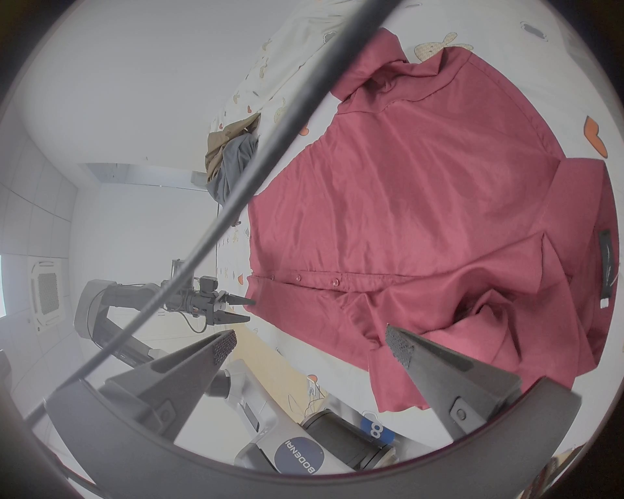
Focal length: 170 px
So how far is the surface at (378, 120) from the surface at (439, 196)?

132 millimetres.

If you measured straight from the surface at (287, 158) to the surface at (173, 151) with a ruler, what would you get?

1985 millimetres.

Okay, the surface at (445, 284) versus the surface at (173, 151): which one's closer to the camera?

The surface at (445, 284).

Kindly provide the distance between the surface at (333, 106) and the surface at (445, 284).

335 millimetres.

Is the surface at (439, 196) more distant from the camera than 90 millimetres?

Yes.

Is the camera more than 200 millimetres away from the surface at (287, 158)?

Yes.

